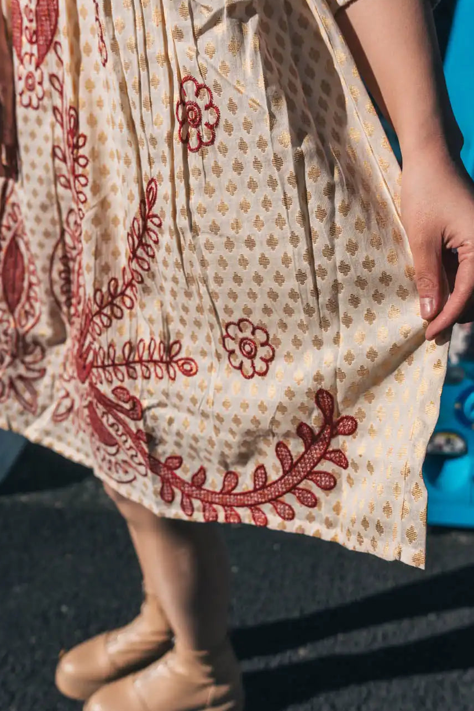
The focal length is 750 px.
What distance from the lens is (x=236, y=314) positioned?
2.20ft

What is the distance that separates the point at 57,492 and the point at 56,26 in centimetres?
100

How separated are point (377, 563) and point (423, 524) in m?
0.70

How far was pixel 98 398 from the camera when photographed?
31.1 inches

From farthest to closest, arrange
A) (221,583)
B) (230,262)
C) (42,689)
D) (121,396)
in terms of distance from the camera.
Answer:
(42,689)
(221,583)
(121,396)
(230,262)

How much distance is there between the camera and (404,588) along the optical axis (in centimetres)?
124

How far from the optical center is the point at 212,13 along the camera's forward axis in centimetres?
57

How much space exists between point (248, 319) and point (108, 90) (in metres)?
0.24

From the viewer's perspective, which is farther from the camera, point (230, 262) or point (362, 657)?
point (362, 657)

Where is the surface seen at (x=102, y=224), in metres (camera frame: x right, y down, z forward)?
(-0.13, -0.13, 0.73)

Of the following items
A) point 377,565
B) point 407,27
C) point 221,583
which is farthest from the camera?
point 377,565

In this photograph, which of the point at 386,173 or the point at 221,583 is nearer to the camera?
the point at 386,173

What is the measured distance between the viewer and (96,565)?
1.29m

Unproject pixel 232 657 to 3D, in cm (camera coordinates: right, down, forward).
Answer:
(-1, 40, 99)

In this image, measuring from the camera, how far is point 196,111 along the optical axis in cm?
60

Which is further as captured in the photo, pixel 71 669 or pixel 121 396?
pixel 71 669

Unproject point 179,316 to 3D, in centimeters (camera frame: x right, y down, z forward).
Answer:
(-5, -4, 71)

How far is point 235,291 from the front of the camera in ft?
2.16

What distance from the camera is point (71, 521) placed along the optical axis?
1.41 m

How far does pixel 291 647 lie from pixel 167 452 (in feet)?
1.70

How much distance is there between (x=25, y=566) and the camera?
130 centimetres

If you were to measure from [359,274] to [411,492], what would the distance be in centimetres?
19
